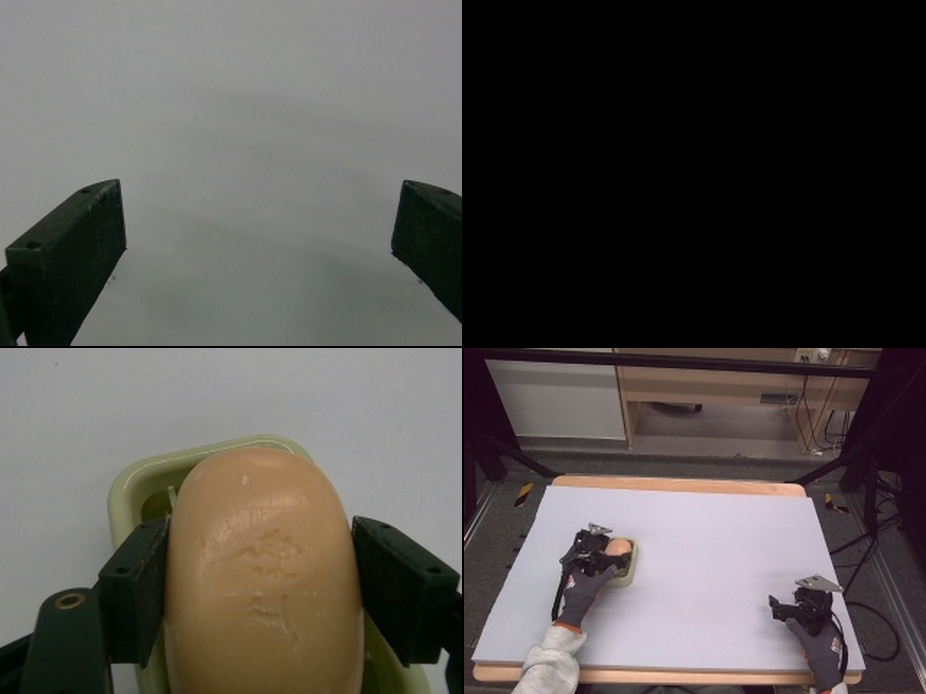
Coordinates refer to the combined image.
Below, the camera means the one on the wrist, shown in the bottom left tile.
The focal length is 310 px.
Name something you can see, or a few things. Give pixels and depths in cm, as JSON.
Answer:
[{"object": "peach-coloured soap bar", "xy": [262, 571], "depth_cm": 7.7}]

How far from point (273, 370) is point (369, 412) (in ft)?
0.22

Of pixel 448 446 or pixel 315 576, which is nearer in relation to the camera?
pixel 315 576

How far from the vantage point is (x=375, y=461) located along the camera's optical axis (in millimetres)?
176

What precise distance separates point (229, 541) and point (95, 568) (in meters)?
0.09

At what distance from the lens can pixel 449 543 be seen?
155mm

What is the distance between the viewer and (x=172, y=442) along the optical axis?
173 mm

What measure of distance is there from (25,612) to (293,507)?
4.71 inches

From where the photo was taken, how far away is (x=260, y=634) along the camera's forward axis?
72 mm

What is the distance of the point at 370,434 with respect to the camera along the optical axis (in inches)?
7.23

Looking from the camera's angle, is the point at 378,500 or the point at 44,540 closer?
the point at 44,540

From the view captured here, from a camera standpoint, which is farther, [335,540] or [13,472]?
[13,472]

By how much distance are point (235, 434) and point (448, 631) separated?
0.14 metres

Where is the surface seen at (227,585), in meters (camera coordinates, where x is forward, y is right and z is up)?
(0.076, -0.001, -0.015)

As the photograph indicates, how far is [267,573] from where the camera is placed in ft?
0.25

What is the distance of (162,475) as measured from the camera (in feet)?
0.43

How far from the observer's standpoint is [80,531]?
0.480 feet

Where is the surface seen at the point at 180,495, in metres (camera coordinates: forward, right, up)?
(0.094, -0.015, 0.008)
